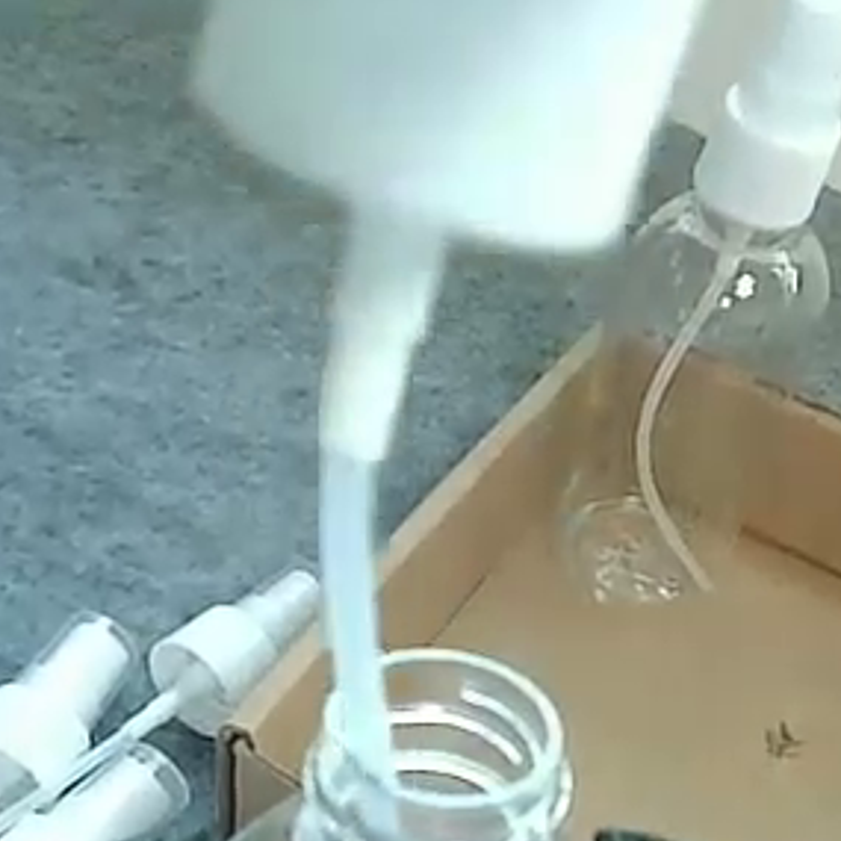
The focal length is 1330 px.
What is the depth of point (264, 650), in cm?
26.9
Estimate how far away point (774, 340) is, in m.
0.255
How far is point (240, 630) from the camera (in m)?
0.270
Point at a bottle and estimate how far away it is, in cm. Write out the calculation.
Pixel: (724, 278)
Edge pixels: (633, 242), (818, 319)
Apparent span = √((818 − 633)² + (319 − 242)²) = 200 px
Physical span ≈ 4.0 cm
Distance = focal length × physical span ÷ apparent span = 1330 × 4.0 ÷ 200 = 26.6 cm
